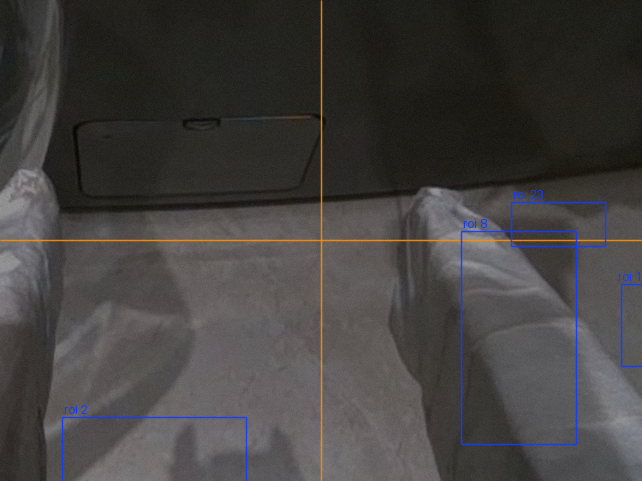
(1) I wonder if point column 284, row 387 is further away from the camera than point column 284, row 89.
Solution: yes
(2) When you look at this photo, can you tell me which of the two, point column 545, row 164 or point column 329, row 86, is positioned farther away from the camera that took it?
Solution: point column 545, row 164
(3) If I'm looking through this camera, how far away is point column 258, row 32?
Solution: roughly 53.9cm
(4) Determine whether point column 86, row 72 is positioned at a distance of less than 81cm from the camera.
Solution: yes
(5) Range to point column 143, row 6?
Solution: roughly 50.1cm
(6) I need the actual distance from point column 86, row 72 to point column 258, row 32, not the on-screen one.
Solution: roughly 10.1cm
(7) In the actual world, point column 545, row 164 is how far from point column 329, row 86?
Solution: roughly 23.4cm
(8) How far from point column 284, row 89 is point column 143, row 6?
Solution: roughly 12.5cm
